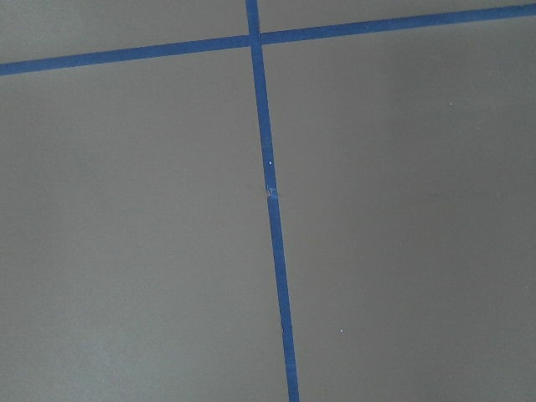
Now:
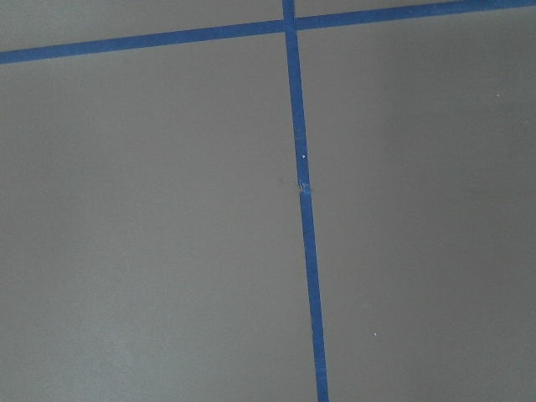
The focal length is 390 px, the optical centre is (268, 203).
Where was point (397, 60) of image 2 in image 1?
[356, 72]
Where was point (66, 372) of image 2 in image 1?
[46, 372]
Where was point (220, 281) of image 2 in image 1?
[193, 283]
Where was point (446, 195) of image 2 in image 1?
[405, 198]
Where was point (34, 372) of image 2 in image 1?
[15, 373]
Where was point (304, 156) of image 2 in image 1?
[271, 162]
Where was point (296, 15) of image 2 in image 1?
[261, 30]
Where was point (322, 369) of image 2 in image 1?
[292, 365]
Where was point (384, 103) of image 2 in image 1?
[345, 112]
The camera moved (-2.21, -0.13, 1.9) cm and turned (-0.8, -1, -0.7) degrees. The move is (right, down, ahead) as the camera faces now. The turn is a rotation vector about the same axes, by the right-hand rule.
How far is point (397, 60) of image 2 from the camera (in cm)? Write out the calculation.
In image 1: (356, 72)
Lens distortion: small
With the camera's turn undone = (356, 72) rotated by (0.8, 1, 0.7) degrees = (365, 66)
Parallax in x = 365 - 397 = -32 px
Pixels from centre = 365 - 268 = 97 px
Depth = (focal length * move right - pixels from centre * move ahead) / parallax = (390 * (-2.21) - 97 * 1.9) / (-32) = (-861.9 - 184.3) / (-32) = -1046.2 / (-32) = 32.7 cm
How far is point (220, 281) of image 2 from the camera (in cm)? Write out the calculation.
In image 1: (193, 283)
Lens distortion: small
With the camera's turn undone = (193, 283) rotated by (0.8, 1, 0.7) degrees = (199, 276)
Parallax in x = 199 - 220 = -21 px
Pixels from centre = 199 - 268 = -69 px
Depth = (focal length * move right - pixels from centre * move ahead) / parallax = (390 * (-2.21) - (-69) * 1.9) / (-21) = (-861.9 - (-131.1)) / (-21) = -730.8 / (-21) = 34.8 cm
